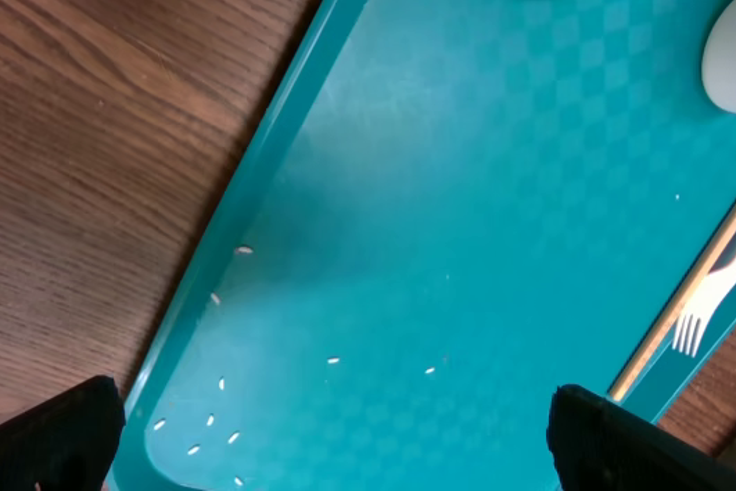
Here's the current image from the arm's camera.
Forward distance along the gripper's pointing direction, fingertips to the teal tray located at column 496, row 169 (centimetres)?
About 13.3 cm.
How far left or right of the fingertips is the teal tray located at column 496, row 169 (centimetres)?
Estimate: 7.5 cm right.
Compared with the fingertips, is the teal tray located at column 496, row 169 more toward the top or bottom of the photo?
The teal tray located at column 496, row 169 is closer to the top edge than the fingertips.
